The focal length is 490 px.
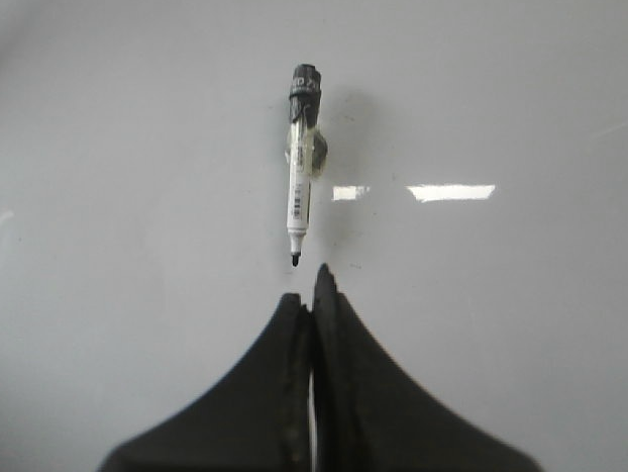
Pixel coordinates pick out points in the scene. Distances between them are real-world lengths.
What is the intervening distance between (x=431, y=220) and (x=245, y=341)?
0.516ft

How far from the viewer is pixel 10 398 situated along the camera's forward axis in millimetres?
350

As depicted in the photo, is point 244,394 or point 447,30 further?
point 447,30

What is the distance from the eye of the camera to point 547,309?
0.358 meters

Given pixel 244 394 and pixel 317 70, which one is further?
pixel 317 70

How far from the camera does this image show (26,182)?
0.351 metres

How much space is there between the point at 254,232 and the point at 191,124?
9.0cm

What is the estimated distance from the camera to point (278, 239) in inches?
13.82

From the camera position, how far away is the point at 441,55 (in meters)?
0.356

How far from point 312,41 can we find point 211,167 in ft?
0.383

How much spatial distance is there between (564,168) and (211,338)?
0.281m

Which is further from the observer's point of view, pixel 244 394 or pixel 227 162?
pixel 227 162

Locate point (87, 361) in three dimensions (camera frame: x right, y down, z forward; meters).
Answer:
(-0.157, 0.086, 0.350)

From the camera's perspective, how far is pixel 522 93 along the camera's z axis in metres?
0.357

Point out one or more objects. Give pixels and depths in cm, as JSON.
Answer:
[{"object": "marker", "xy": [300, 162], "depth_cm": 32.7}]

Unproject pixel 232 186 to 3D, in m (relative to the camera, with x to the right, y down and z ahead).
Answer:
(-0.058, -0.035, 0.351)

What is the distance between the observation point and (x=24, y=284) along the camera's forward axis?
348mm

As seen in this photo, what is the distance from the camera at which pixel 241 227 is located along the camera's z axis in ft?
1.151
